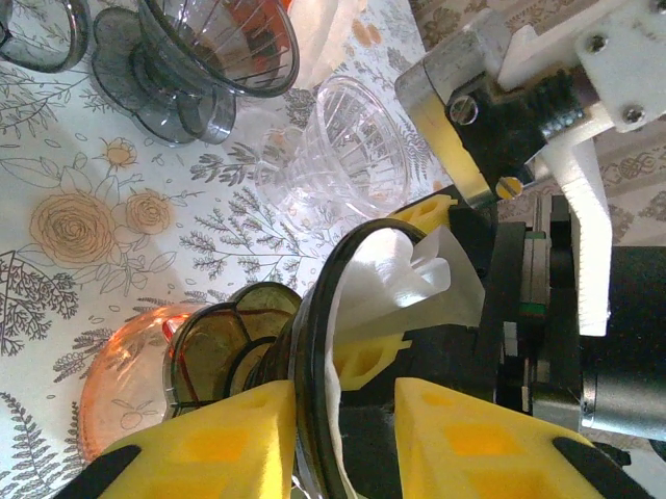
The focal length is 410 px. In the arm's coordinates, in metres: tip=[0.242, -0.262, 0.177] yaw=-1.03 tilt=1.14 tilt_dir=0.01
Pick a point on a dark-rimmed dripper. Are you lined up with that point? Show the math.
Dark-rimmed dripper: pixel (309, 322)
Spot straight below the gripper: (92, 422)
Error right in the picture ≈ -0.012 m (as if seen from straight overhead; perspective puts the point's pixel right of the landing spot)
Error up in the picture ≈ 0.015 m
Picture right, in the arm's axes = (cos(yaw), sin(yaw)) = (cos(-1.03), sin(-1.03)) = (0.515, -0.857)
Picture up, in the arm's axes = (-sin(yaw), cos(yaw)) = (0.857, 0.515)
Move = error right × picture right + error up × picture up = -0.012 × (0.515, -0.857) + 0.015 × (0.857, 0.515) = (0.007, 0.018) m
Target = tip + move = (0.242, -0.262) + (0.007, 0.018) = (0.249, -0.244) m
Distance to move = √(0.007² + 0.018²) = 0.019 m
Lined up (within 0.02 m)? 0.019 < 0.02, so yes
